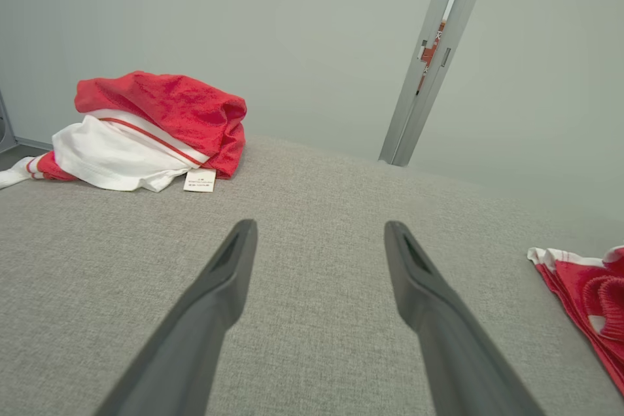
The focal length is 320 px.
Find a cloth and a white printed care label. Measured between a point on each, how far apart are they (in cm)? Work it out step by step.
Cloth: at (158, 130), depth ≈ 29.5 cm
White printed care label: at (199, 182), depth ≈ 29.8 cm
Gap in the image plane ≈ 6.1 cm
Depth gap = 29.8 - 29.5 = 0.3 cm
Distance = sqrt(gap in the image plane^2 + depth gap^2) = sqrt(6.1^2 + 0.3^2) = 6.1 cm
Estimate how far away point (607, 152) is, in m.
0.691
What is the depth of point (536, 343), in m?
0.221
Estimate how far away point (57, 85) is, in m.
0.736
